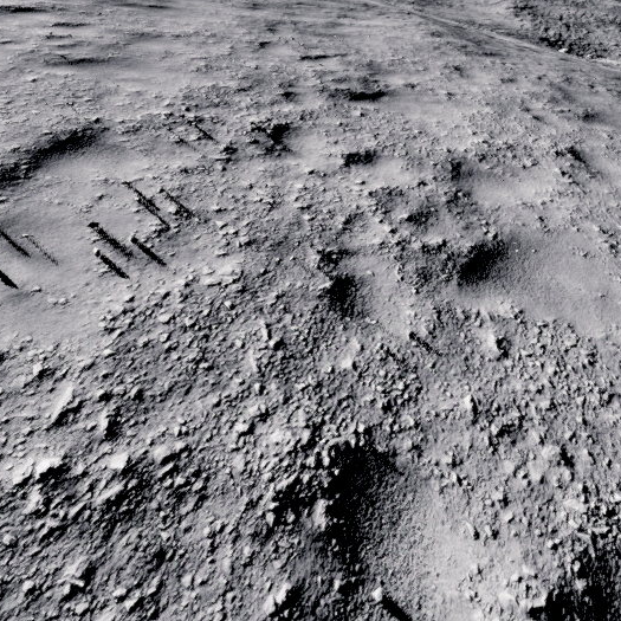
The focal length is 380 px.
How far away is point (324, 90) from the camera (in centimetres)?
587

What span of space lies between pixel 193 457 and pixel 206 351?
0.61 meters

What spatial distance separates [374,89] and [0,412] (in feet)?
21.8

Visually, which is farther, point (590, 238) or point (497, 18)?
point (497, 18)

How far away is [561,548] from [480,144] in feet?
15.9

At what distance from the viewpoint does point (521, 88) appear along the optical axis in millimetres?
7542

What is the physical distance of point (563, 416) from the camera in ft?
7.29

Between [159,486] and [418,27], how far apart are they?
13948mm

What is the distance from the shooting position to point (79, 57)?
17.3 ft

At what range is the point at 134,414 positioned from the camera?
1868 millimetres

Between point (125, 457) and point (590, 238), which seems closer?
point (125, 457)

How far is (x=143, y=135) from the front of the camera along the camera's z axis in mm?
3949

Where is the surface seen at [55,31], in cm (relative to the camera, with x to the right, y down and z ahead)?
(-403, -440, 591)

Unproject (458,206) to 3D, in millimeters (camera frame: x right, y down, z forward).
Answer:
(1486, -1048, 3826)

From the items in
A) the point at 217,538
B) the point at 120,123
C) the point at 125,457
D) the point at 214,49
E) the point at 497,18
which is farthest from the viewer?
the point at 497,18

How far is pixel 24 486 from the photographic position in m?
1.59

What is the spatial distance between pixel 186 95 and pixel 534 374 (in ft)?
16.6

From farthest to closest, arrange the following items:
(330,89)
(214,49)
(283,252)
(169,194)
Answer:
1. (214,49)
2. (330,89)
3. (169,194)
4. (283,252)

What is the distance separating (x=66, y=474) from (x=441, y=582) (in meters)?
1.66

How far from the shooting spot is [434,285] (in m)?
2.88

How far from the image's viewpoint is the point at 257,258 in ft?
9.22

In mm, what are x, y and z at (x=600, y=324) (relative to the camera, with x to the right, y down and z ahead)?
(2154, 105, 2842)

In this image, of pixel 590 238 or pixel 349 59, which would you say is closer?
pixel 590 238
